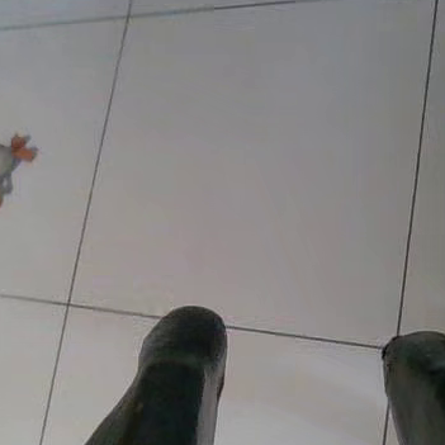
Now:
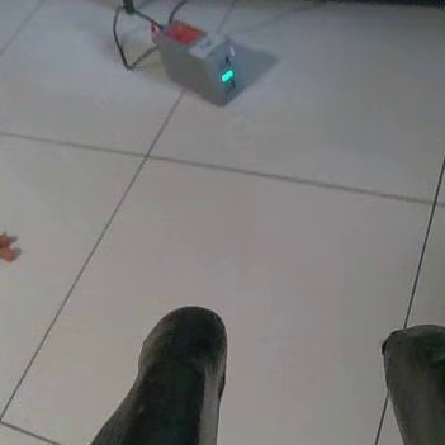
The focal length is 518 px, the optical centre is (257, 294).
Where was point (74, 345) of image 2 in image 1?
[111, 225]
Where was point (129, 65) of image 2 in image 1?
out of view
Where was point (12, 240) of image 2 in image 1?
[25, 140]
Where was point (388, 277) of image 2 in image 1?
[398, 86]
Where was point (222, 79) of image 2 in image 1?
out of view
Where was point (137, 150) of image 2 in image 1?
[116, 12]
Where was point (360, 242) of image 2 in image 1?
[364, 56]
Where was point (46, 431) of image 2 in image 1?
[110, 305]
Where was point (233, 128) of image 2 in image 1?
out of view
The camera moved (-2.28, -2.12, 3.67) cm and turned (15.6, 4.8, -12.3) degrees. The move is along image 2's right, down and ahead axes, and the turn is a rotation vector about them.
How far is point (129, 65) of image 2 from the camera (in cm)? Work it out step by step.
In image 1: out of view, so can't triangulate
Depth ≈ 116.5 cm
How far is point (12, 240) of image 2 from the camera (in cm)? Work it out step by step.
In image 1: (25, 140)
Lens distortion: small
Corrected for the turn = (25, 140) rotated by (-15.6, -4.8, 12.3) degrees = (9, 232)
Disparity in y = 232 - 240 = -8 px, too small to triangulate
Depth ≈ 97.2 cm
